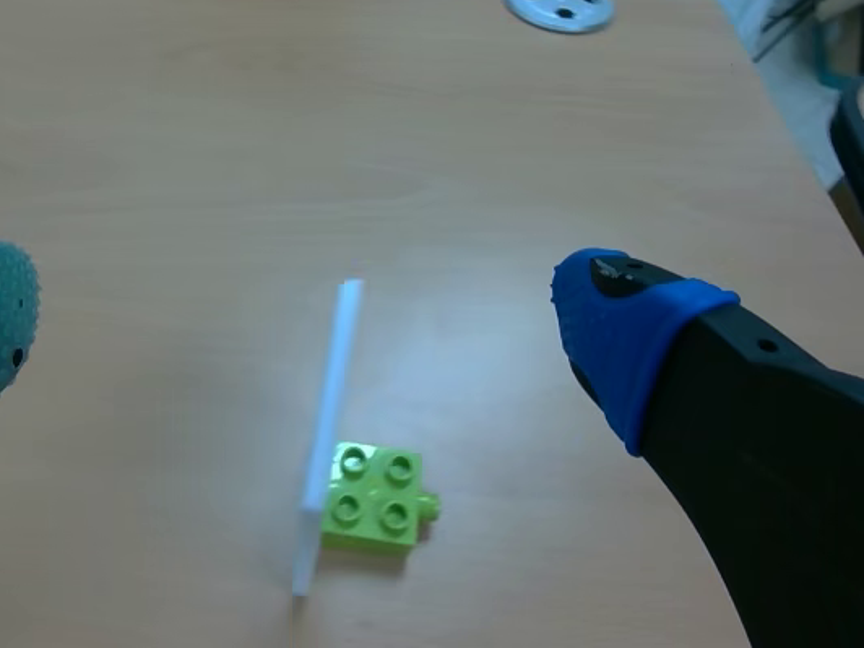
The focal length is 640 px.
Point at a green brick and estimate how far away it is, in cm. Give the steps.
Location: (377, 497)
Edges: (328, 492), (437, 508)
Size in the image = √((437 - 328)² + (508 - 492)²) = 110 px
Physical size ≈ 4.1 cm
Distance from the camera = focal length × physical size / size in the image = 640 × 4.1 / 110 = 23.9 cm
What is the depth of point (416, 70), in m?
0.40
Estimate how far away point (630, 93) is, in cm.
40.5
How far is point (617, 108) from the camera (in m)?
0.40
